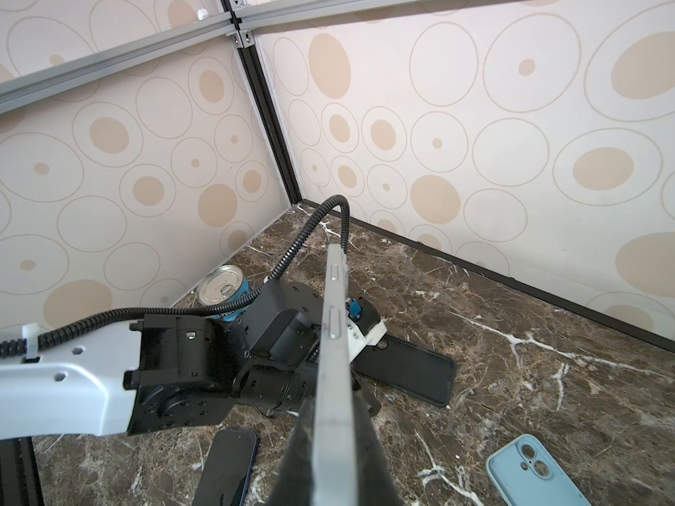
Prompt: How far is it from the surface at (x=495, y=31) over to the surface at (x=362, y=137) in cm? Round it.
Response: 28 cm

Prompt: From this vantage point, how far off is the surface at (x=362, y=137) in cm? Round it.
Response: 59 cm

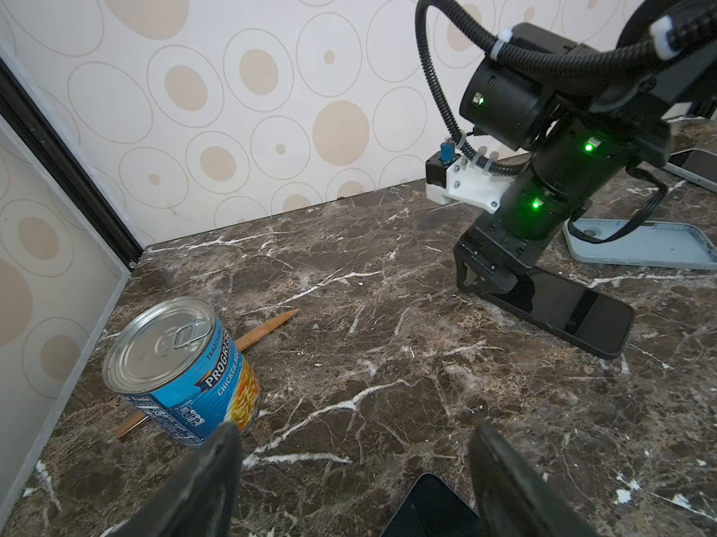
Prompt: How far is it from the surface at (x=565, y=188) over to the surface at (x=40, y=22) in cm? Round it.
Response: 63 cm

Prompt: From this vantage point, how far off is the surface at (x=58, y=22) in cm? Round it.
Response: 38 cm

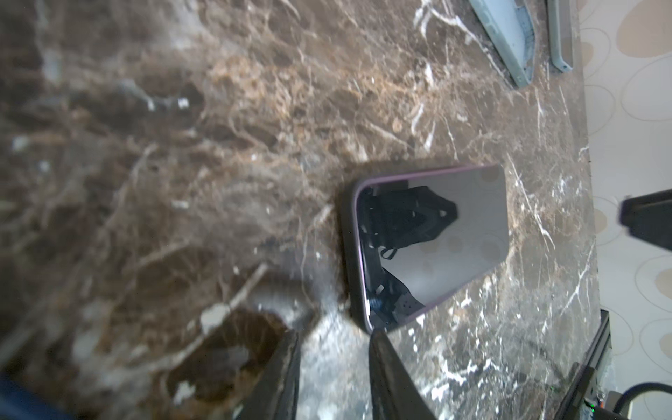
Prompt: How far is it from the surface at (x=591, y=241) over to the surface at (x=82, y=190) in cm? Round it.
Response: 67 cm

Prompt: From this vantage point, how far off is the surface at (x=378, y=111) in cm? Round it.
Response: 13 cm

